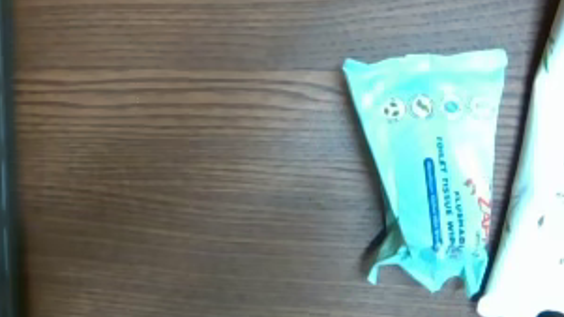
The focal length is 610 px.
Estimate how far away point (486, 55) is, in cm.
32.4
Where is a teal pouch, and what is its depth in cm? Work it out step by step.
Position in the image: (424, 96)
Opposite edges: (423, 54), (439, 288)
Apparent size = √((439 − 423)² + (288 − 54)²) = 235 px
Physical size ≈ 12.2 cm
Depth = focal length × physical size ÷ apparent size = 610 × 12.2 ÷ 235 = 31.7 cm
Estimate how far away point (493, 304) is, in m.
0.32
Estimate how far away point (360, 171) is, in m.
0.35
